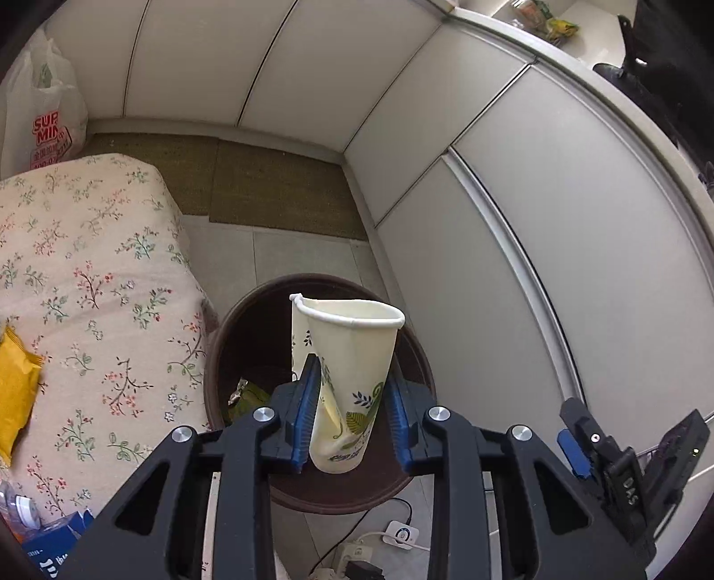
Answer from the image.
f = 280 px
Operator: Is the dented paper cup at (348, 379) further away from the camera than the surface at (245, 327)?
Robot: no
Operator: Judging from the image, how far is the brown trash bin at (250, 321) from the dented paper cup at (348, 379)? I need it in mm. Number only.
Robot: 192
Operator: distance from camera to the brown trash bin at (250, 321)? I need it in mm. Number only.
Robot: 267
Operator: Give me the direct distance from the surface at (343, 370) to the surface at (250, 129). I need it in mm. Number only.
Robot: 914
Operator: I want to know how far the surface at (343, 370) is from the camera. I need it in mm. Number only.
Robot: 104
